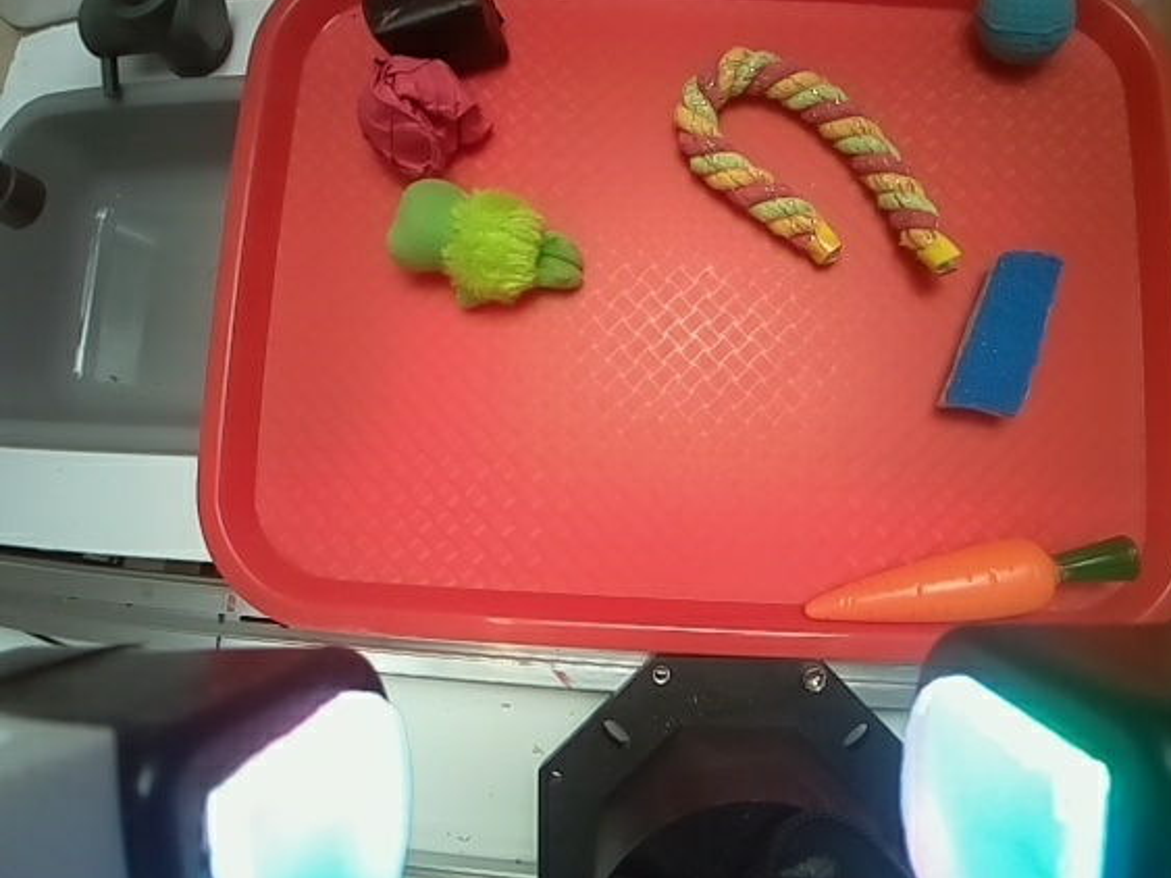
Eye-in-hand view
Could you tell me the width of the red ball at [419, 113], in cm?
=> About 4.6 cm.
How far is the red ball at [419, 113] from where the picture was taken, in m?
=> About 0.271 m.
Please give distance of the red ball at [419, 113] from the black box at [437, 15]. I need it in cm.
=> About 4.0 cm.
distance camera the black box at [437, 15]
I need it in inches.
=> About 10.5 in.
